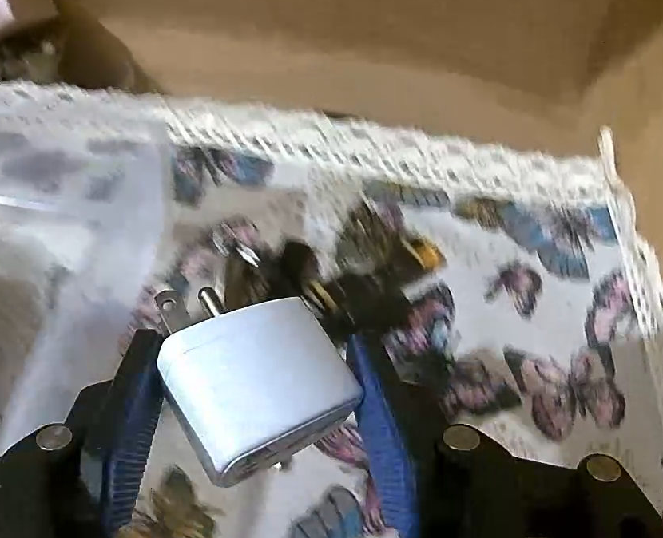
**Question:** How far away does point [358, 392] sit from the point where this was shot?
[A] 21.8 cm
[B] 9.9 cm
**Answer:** B

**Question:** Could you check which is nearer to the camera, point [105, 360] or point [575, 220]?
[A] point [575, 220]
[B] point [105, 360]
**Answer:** B

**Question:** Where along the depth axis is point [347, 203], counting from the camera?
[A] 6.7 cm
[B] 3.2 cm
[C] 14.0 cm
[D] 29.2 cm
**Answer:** D

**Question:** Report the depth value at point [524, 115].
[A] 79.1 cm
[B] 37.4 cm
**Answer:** B

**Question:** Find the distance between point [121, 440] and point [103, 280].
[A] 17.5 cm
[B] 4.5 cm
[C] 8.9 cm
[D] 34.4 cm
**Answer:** A

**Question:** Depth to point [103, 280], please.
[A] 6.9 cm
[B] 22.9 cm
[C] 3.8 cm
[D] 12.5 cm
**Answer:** B

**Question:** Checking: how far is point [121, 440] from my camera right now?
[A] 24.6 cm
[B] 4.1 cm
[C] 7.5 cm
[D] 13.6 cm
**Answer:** C

